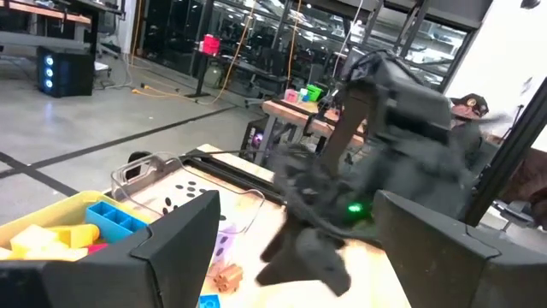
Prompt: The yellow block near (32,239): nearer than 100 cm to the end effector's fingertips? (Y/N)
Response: Y

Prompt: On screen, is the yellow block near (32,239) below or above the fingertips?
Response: below

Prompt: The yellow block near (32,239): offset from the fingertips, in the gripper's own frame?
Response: 33.2 cm left, 17.2 cm down and 20.5 cm forward

